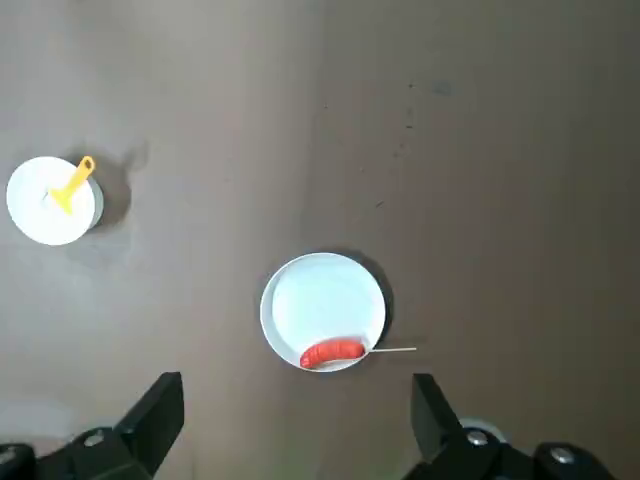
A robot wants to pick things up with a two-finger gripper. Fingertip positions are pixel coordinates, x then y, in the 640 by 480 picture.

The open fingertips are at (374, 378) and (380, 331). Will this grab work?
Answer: No

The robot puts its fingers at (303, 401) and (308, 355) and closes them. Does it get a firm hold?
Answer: No

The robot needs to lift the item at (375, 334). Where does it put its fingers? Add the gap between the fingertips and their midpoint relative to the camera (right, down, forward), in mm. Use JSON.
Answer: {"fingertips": [[329, 325], [348, 375]], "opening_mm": 86, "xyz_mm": [27, 166, 588]}

